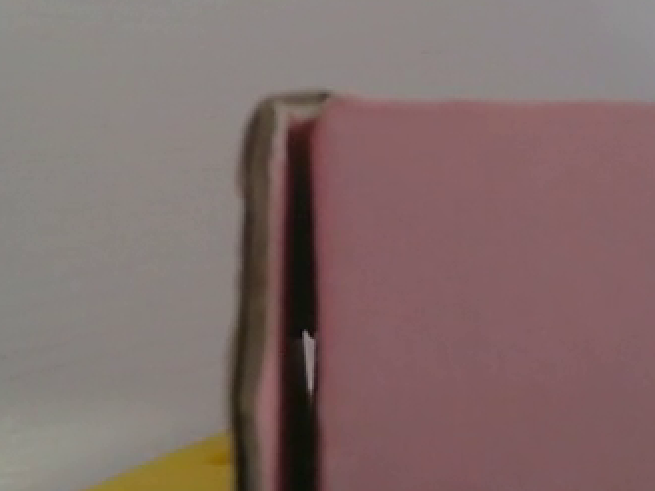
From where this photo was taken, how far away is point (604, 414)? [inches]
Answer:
Measured from the camera, point (604, 414) is 2.2 in away.
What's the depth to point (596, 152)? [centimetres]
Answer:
The distance from the camera to point (596, 152) is 6.1 cm.
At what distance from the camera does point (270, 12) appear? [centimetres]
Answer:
Point (270, 12) is at a depth of 20.8 cm.
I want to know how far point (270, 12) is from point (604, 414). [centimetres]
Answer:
Point (604, 414) lies at a distance from point (270, 12) of about 17.2 cm.
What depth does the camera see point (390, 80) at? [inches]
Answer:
In camera coordinates, point (390, 80) has a depth of 8.8 in.
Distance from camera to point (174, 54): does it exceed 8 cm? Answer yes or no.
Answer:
Yes.
